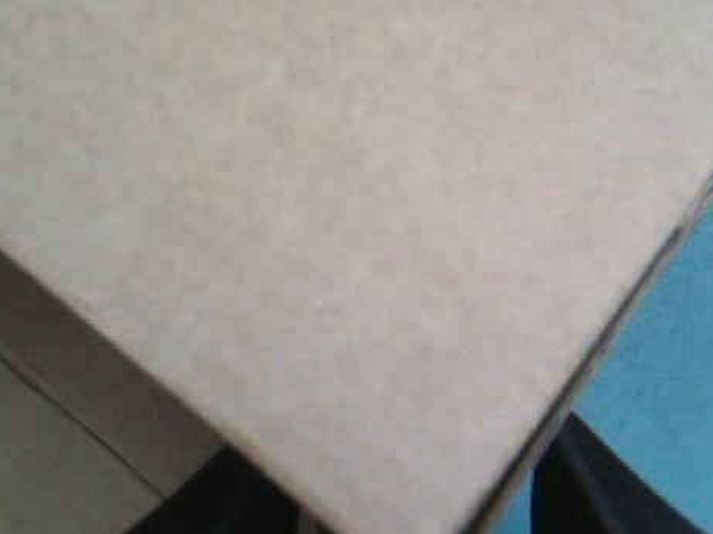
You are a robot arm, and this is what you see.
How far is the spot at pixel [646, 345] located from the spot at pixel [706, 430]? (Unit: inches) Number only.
1.4
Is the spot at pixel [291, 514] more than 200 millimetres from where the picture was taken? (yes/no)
no
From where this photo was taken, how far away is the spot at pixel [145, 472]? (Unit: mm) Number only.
272
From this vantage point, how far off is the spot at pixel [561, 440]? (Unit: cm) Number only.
10.5
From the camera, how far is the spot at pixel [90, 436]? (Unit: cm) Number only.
27.4
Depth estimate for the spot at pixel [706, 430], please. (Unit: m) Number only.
0.265
